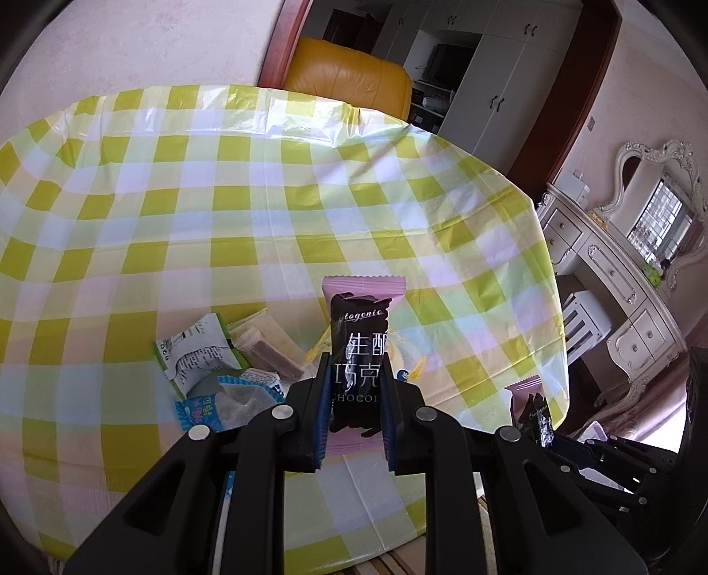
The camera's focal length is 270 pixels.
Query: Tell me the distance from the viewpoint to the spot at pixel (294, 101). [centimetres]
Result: 40.9 centimeters.
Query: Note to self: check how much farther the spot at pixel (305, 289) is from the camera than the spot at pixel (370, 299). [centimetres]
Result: 17.7 centimeters.
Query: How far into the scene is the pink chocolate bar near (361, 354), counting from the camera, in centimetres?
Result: 11.1 centimeters.
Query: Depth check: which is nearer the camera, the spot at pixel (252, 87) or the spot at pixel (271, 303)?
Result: The spot at pixel (271, 303).
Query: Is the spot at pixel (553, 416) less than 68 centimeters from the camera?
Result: Yep.
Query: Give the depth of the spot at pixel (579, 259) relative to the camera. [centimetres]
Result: 115.0 centimeters.
